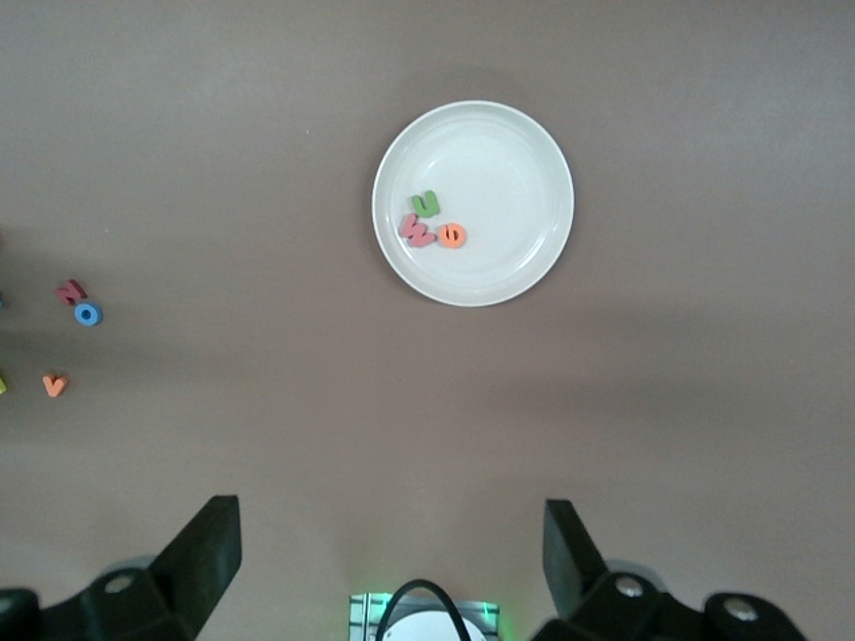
I need to move sideways to line up with the plate near column 497, row 172, and the move is 8.1 cm to the right.
The picture puts the plate near column 497, row 172 at a depth of 51.7 cm.
